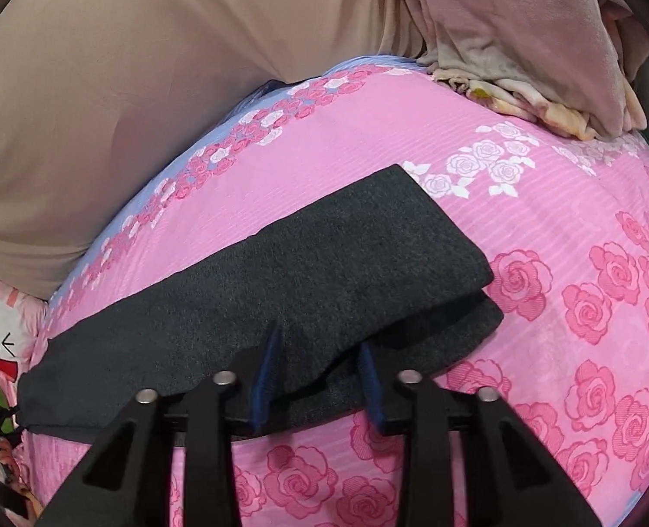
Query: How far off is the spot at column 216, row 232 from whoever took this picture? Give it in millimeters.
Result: approximately 233 mm
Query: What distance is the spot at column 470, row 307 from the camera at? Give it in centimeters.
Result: approximately 10.6 cm
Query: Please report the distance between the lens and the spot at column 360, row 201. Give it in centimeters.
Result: approximately 16.1 cm
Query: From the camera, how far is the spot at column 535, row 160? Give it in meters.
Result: approximately 0.132 m
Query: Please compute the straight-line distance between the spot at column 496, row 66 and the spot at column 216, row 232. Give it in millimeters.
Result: approximately 385 mm
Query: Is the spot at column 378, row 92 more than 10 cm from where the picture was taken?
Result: yes
